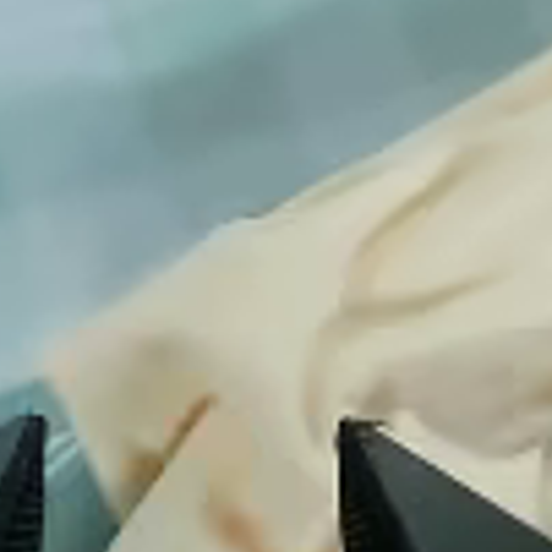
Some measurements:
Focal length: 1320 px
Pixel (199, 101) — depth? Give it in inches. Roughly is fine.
13 in
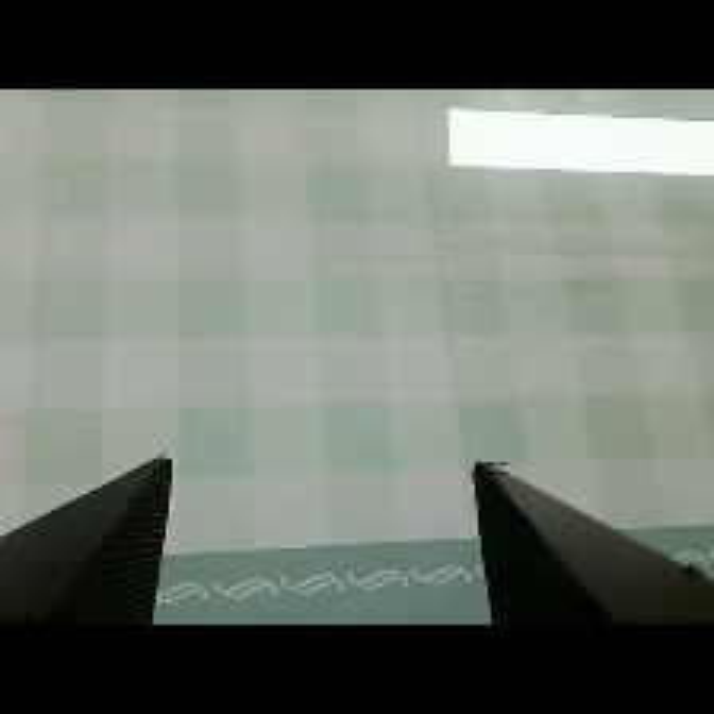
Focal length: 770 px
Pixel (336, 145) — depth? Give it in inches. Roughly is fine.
19 in
